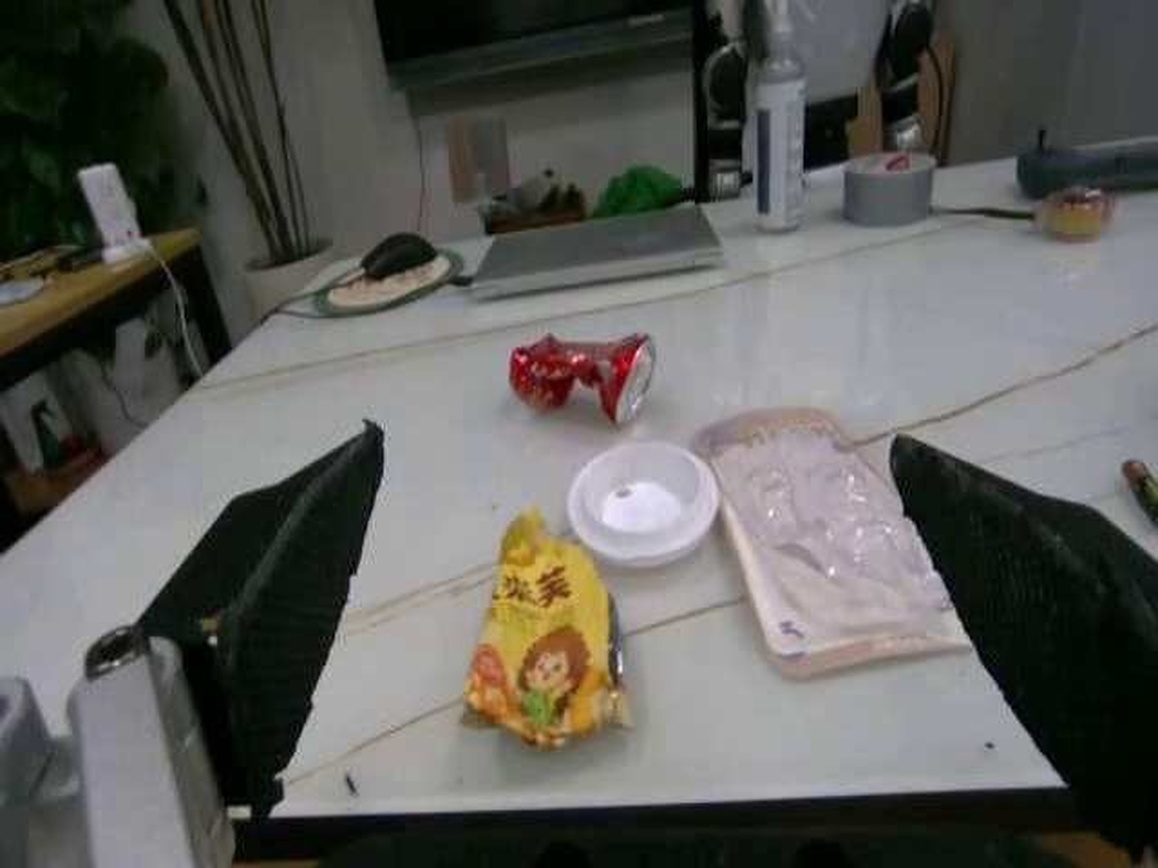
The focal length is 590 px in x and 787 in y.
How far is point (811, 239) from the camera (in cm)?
72.3
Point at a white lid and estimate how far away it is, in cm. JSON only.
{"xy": [639, 501], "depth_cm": 39.0}
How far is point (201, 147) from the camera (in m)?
2.572
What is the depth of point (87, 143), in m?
2.108
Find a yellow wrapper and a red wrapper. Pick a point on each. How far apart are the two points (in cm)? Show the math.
Yellow wrapper: at (543, 651), depth ~ 28.5 cm
Red wrapper: at (588, 373), depth ~ 46.1 cm
Offset in the image plane ~ 11.9 cm
Depth offset = 46.1 - 28.5 = 17.6 cm
Straight-line distance = sqrt(offset in the image plane**2 + depth offset**2) = sqrt(11.9**2 + 17.6**2) = 21.2 cm
